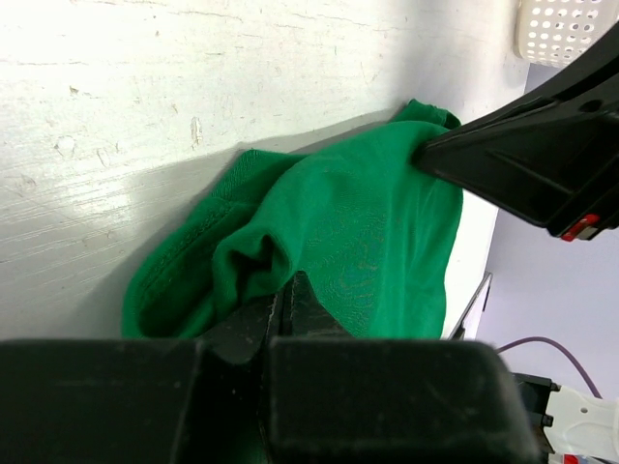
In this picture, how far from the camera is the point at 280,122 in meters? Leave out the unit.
0.138
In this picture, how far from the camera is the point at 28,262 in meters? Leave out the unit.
0.082
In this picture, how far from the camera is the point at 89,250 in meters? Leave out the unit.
0.093
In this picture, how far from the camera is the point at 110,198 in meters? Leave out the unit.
0.094
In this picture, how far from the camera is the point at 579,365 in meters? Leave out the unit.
0.717
